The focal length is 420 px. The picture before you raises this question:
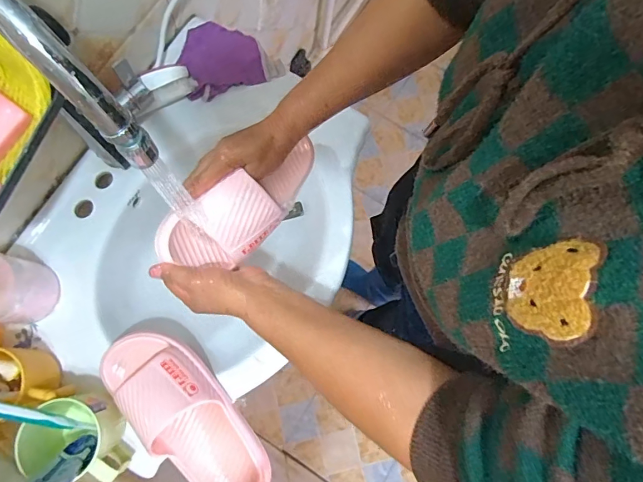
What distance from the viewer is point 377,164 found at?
5.089 ft

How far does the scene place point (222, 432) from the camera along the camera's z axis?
0.52 m

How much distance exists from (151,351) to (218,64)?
1.414ft

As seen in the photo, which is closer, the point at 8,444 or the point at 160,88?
the point at 8,444

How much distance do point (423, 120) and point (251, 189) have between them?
1.27 meters

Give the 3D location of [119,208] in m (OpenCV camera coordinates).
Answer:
(-0.297, -0.048, 0.586)

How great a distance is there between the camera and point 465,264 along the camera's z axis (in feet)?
0.86

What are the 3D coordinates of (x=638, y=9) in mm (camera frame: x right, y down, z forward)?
(104, -77, 149)

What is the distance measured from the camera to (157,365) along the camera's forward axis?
49.5 centimetres

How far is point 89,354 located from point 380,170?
1211 mm

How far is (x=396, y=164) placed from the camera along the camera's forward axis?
5.111ft

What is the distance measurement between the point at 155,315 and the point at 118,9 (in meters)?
0.43

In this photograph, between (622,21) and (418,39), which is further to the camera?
(418,39)

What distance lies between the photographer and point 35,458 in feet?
1.44

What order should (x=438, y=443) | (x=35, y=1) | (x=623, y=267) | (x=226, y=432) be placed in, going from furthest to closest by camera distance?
(x=226, y=432) → (x=35, y=1) → (x=438, y=443) → (x=623, y=267)

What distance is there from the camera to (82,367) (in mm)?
532

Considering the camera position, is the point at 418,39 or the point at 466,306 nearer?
the point at 466,306

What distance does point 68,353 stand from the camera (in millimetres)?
534

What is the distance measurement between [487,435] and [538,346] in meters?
0.08

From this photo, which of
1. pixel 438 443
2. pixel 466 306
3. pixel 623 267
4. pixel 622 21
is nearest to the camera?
pixel 622 21

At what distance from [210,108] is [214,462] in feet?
1.62

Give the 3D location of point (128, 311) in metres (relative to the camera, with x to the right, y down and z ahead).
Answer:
(-0.292, 0.106, 0.605)

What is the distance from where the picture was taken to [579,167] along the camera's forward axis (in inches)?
6.87
